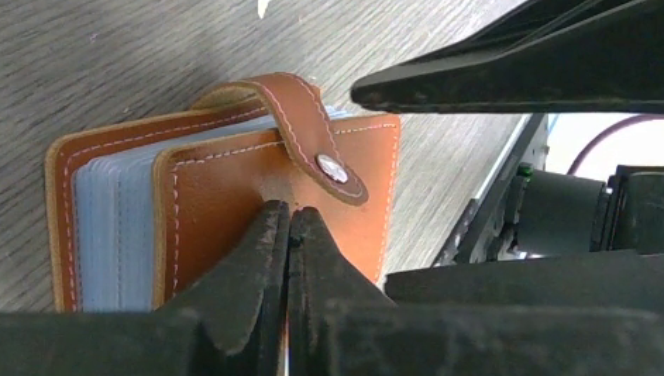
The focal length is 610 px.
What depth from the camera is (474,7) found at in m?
0.34

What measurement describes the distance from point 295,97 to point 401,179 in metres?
0.14

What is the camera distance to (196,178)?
0.12 m

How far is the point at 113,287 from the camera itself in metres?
0.12

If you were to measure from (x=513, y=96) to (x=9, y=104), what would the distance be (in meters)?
0.09

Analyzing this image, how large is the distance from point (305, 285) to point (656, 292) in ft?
0.26

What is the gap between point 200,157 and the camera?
12.1 centimetres

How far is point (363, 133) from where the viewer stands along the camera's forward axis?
17.9cm

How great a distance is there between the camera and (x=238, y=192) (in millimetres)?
132

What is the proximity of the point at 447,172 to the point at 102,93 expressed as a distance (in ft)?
0.81

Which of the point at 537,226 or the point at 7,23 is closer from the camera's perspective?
the point at 7,23

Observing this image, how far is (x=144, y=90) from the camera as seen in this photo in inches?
5.58

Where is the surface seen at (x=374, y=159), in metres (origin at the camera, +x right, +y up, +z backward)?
(0.013, 0.009, -0.186)

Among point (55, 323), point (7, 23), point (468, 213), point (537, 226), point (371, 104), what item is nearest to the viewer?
point (55, 323)

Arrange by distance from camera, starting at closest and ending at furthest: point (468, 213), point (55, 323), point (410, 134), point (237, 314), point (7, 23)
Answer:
point (55, 323), point (237, 314), point (7, 23), point (410, 134), point (468, 213)

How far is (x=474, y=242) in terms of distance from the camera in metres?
0.40

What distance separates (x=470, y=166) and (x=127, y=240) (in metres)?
0.29

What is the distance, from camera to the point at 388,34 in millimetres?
251

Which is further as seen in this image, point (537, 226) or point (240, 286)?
point (537, 226)

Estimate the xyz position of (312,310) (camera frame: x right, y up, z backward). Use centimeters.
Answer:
(-0.3, -1.6, -8.1)

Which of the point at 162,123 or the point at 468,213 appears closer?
the point at 162,123

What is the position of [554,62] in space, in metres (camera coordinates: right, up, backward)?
(0.037, 0.021, -0.101)
